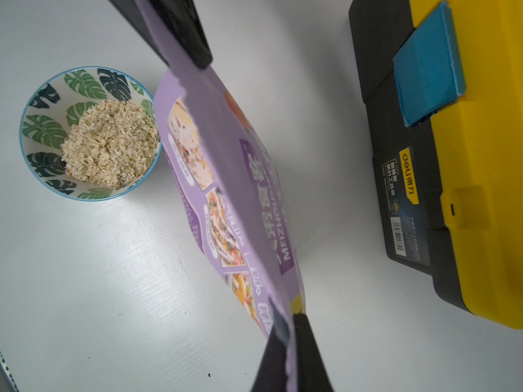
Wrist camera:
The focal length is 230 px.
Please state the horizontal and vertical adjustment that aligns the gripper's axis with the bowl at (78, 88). Go 21.5 centimetres to the left and 7.8 centimetres up.
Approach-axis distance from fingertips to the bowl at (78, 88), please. About 18.4 centimetres, forward only.
